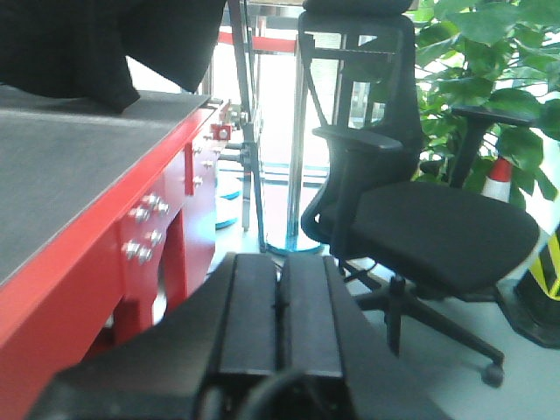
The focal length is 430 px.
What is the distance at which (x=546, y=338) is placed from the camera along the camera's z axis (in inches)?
53.28

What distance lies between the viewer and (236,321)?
86mm

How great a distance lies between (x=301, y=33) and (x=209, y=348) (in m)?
1.13

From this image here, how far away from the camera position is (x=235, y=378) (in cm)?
7.3

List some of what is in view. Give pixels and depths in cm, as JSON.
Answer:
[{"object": "red table", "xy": [79, 166], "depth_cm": 47.8}]

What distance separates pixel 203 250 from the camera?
2.744 ft

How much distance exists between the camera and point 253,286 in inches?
3.89

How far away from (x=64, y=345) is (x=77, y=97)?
539mm

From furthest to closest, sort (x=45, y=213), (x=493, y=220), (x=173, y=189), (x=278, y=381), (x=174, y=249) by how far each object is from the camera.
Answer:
(x=493, y=220)
(x=174, y=249)
(x=173, y=189)
(x=45, y=213)
(x=278, y=381)

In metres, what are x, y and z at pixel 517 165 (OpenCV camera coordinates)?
(0.770, -0.075, 1.363)

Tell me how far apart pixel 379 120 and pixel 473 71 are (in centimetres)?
31.9

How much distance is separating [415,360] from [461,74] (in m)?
0.96

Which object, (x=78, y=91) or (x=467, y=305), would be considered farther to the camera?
(x=467, y=305)

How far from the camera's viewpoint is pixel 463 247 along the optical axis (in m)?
0.99

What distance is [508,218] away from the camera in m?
1.15

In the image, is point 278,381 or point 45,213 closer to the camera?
point 278,381

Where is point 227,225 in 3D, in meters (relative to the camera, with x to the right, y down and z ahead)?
(-0.206, 0.166, 2.011)

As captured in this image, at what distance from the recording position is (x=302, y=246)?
178.3cm
